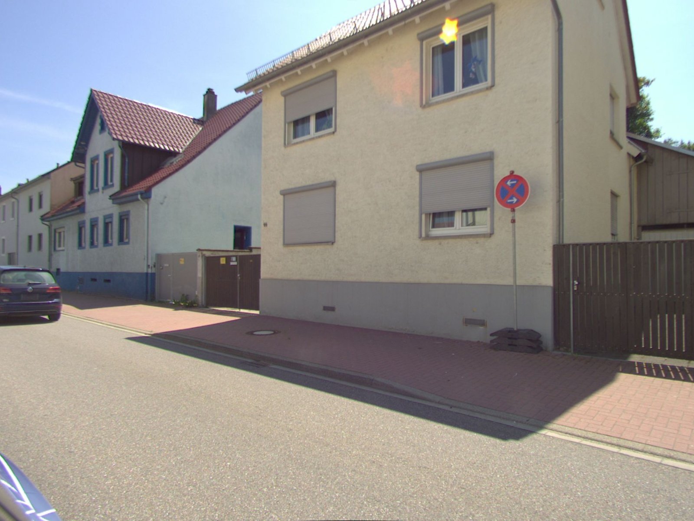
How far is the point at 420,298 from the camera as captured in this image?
29.5 ft

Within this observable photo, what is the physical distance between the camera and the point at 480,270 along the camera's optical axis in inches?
321

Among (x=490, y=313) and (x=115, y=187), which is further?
(x=115, y=187)

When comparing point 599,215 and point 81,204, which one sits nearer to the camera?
point 599,215

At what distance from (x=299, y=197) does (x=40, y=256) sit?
25.7 meters

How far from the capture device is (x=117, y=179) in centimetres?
2010

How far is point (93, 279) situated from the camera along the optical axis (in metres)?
22.0

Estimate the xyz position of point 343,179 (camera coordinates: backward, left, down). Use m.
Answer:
(-10.59, 0.08, -1.93)

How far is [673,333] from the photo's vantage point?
20.4 feet

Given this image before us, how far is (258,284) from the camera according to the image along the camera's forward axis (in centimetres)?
1323

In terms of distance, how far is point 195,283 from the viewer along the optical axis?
51.7 feet

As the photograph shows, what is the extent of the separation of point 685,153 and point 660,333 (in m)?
9.36

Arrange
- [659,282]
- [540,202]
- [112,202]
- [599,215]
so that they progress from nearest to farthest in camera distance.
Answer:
[659,282], [540,202], [599,215], [112,202]

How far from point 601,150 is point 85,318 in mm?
15059

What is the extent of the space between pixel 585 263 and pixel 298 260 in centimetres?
697

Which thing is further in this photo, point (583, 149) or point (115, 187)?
point (115, 187)

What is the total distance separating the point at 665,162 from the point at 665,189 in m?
0.79

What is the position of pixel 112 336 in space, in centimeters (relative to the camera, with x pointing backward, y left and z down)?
(-1014, 542, 171)

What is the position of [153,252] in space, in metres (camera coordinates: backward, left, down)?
(-17.88, 7.93, -0.34)

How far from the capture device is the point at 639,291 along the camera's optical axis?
6448 mm

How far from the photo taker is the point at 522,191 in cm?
732

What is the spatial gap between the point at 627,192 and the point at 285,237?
9.92m

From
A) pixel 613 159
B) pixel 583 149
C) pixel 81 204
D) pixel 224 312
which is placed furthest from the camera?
pixel 81 204
